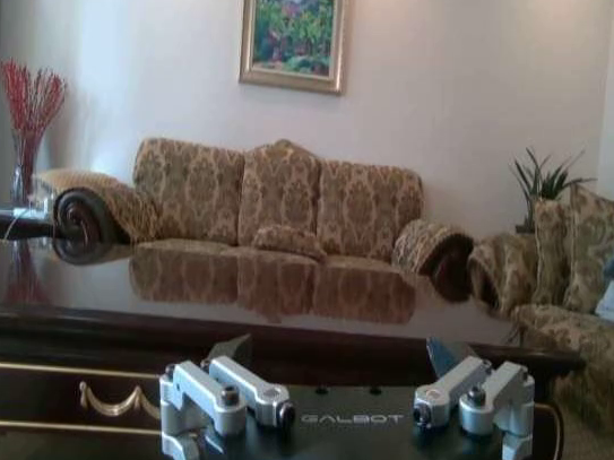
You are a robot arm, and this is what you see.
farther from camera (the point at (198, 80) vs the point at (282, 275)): The point at (198, 80)
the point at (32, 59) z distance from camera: 2.8 m
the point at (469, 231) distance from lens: 2.9 m
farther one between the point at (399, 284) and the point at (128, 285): The point at (399, 284)
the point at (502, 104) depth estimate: 2.9 m
